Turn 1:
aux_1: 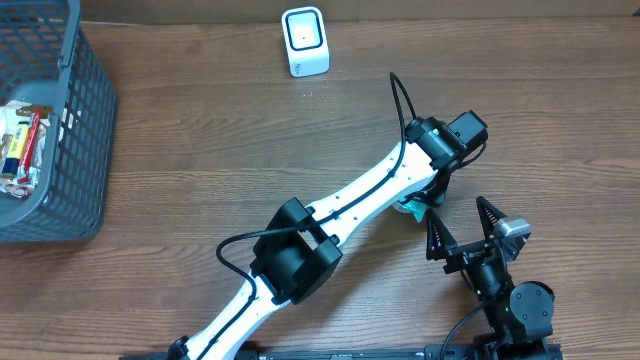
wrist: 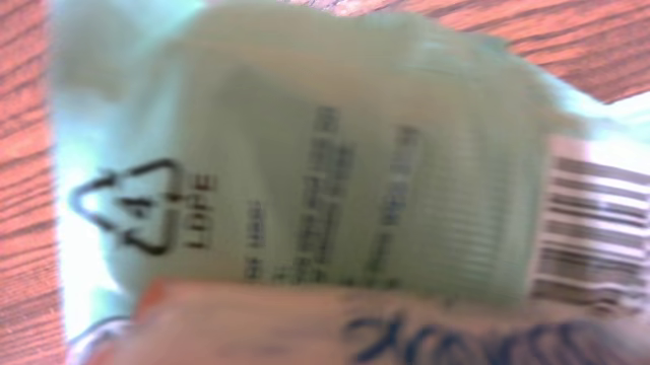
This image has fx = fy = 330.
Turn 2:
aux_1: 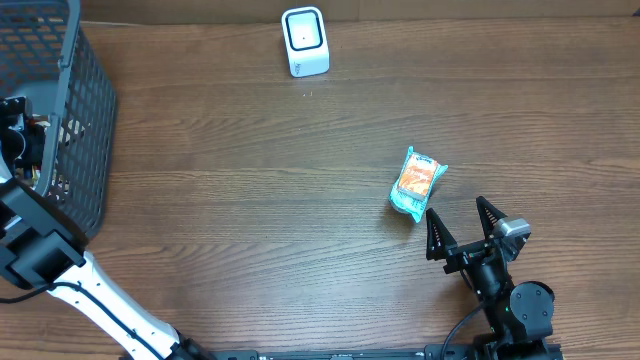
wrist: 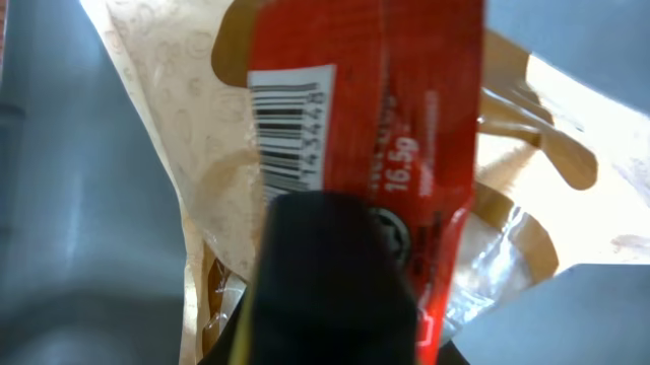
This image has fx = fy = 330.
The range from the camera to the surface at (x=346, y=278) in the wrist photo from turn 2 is 2.2 inches.
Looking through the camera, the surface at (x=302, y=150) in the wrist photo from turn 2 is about 3.5 inches away.
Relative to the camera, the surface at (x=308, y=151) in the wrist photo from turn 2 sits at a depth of 3.4 inches.
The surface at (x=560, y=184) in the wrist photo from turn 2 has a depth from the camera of 3.9 inches.
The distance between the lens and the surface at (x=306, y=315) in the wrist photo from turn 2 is 2.0 inches.
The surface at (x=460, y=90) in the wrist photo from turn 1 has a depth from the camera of 4.6 inches.
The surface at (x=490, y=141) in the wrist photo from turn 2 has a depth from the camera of 3.8 inches.
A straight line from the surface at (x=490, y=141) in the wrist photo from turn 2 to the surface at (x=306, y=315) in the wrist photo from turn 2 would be 3.0 inches long.
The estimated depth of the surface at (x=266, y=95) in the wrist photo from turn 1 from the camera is 4.6 inches.
